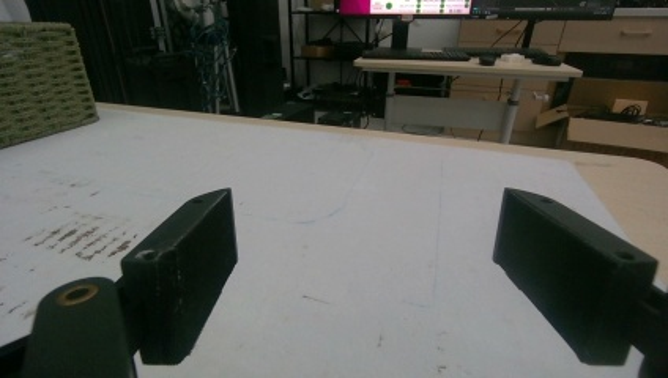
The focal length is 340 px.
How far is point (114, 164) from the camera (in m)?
0.334
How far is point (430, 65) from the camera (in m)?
1.236
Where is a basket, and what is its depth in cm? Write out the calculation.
Position in the image: (48, 103)
Endpoints: (49, 24), (49, 134)
Apparent span = 134 - 24 = 110 px
Real span ~ 12.6 cm
Depth = focal length * real span / apparent span = 340 * 12.6 / 110 = 38.9 cm
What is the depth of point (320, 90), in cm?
304.4
